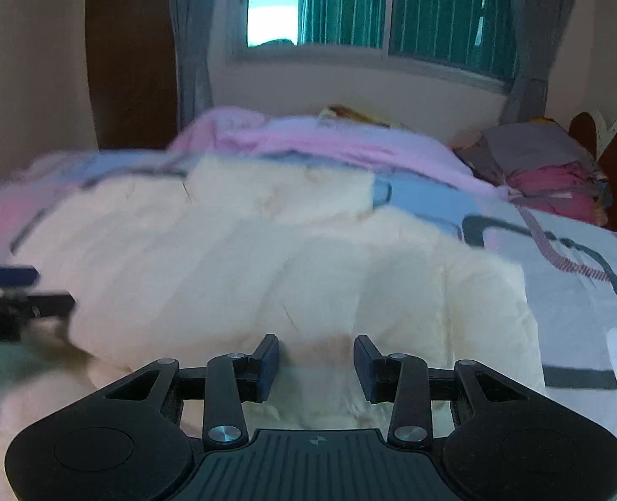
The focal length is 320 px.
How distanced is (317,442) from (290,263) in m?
0.145

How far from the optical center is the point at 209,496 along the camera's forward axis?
1.51 inches

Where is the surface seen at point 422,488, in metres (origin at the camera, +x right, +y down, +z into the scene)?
(0.019, 0.040, 0.040)

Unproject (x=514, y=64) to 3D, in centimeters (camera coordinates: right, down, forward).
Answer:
(107.5, -101.3, 121.2)

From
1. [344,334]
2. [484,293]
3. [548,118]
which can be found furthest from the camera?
[548,118]

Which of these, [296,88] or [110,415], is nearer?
[110,415]

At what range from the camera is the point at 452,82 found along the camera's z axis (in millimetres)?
1364

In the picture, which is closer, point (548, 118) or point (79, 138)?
point (548, 118)

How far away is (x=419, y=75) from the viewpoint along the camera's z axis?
138.9cm

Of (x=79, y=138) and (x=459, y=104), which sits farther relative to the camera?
(x=79, y=138)

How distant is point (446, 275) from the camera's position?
20.4 cm

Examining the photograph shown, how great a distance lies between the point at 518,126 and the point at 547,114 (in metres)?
0.335

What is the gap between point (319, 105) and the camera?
1.568 m

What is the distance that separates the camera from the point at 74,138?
1.826 m

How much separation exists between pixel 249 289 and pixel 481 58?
1.785 meters

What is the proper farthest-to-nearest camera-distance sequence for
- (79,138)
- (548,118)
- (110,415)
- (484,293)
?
1. (79,138)
2. (548,118)
3. (484,293)
4. (110,415)

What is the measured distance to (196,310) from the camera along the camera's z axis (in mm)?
171

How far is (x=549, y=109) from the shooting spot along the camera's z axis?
1.214 m

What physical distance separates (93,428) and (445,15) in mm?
1860

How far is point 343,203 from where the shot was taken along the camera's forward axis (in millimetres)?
296

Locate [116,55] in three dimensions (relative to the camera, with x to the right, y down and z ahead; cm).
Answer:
(-127.5, -130.7, 152.3)

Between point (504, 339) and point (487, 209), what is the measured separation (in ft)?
0.938

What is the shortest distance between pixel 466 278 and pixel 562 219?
353mm
